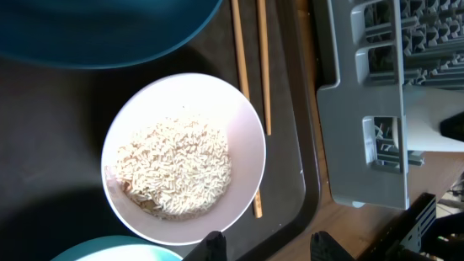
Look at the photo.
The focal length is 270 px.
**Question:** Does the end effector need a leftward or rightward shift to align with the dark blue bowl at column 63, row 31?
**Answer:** left

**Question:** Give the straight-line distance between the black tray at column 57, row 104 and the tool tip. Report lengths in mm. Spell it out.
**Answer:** one hundred sixty-seven millimetres

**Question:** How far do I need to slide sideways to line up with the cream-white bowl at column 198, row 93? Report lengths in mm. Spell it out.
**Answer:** fifty millimetres left

